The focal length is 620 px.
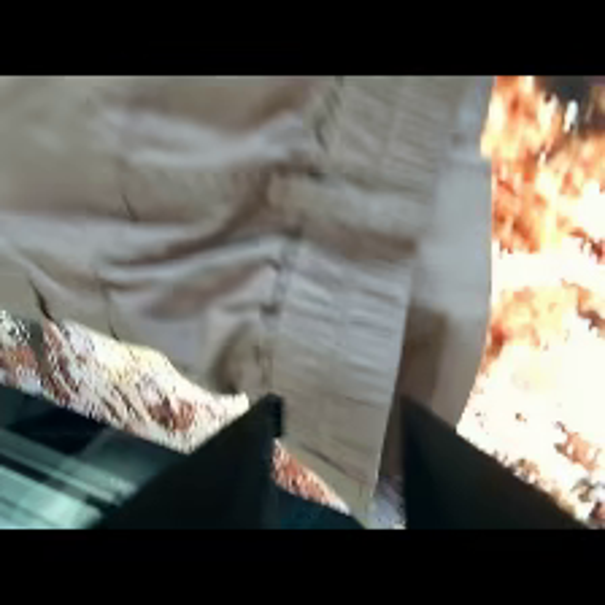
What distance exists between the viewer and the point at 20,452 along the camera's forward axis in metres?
0.408

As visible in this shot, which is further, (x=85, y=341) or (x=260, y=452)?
(x=85, y=341)

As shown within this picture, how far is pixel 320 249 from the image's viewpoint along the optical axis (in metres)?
0.190

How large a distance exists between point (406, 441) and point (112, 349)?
0.235m

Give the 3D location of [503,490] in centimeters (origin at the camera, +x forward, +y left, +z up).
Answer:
(11.1, -4.3, -2.8)

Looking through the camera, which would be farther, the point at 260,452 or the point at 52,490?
the point at 52,490

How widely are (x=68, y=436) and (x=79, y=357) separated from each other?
0.058 metres

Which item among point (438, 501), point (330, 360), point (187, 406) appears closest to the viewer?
point (438, 501)

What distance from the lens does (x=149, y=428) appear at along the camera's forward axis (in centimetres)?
35.5

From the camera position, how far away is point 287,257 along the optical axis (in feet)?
0.629

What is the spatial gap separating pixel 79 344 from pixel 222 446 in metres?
0.247

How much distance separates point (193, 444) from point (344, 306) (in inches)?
7.39

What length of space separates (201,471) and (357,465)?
3.51 inches

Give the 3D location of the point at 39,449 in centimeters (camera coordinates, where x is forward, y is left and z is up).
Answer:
(40.0, 14.5, -7.3)

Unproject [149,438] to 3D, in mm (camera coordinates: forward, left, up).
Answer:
(358, 65, -59)

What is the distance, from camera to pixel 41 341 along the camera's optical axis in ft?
1.204

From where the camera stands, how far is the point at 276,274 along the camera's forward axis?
192 millimetres

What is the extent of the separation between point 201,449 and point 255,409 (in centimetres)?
2.8

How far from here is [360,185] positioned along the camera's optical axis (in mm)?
184

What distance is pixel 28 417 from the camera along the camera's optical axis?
39.4 centimetres

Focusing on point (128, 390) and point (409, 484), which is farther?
point (128, 390)

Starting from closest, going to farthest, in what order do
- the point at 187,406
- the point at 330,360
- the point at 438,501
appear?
the point at 438,501, the point at 330,360, the point at 187,406

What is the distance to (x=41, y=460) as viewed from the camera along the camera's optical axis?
0.403 meters
